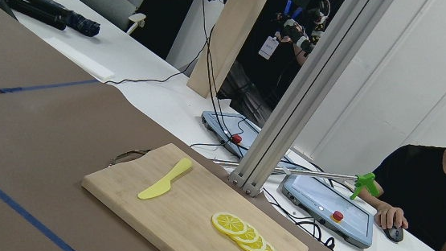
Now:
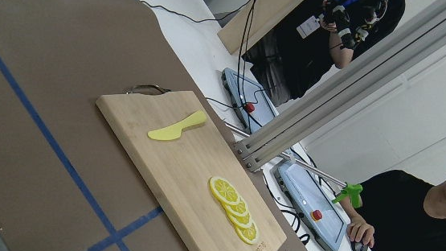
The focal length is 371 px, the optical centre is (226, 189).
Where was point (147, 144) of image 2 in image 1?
[140, 205]
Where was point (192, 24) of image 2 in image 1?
[159, 85]
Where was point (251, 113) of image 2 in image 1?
[240, 144]
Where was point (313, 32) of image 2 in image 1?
[274, 50]
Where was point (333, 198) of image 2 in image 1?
[350, 194]
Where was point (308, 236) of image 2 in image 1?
[332, 239]
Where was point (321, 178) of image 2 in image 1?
[331, 180]
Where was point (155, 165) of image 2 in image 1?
[153, 222]
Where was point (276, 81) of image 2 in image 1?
[257, 105]
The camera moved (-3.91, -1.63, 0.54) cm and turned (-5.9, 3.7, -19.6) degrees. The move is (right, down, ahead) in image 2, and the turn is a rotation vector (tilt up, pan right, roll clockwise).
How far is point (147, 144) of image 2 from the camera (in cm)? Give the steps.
Match in image 1: (140, 205)
Lens distortion: small
With the camera's turn undone = (140, 205) rotated by (5.9, -3.7, 19.6) degrees = (120, 133)
Parallax in x = 120 - 147 = -27 px
Pixels from centre = 120 - 226 = -106 px
Depth = (focal length * move right - pixels from centre * move ahead) / parallax = (371 * (-3.91) - (-106) * 0.54) / (-27) = (-1450.61 - (-57.24)) / (-27) = -1393.37 / (-27) = 51.6 cm
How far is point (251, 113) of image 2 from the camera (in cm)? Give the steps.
Match in image 1: (240, 144)
Lens distortion: small
With the camera's turn undone = (240, 144) rotated by (5.9, -3.7, 19.6) degrees = (238, 109)
Parallax in x = 238 - 251 = -13 px
Pixels from centre = 238 - 226 = 12 px
Depth = (focal length * move right - pixels from centre * move ahead) / parallax = (371 * (-3.91) - 12 * 0.54) / (-13) = (-1450.61 - 6.48) / (-13) = -1457.09 / (-13) = 112.1 cm
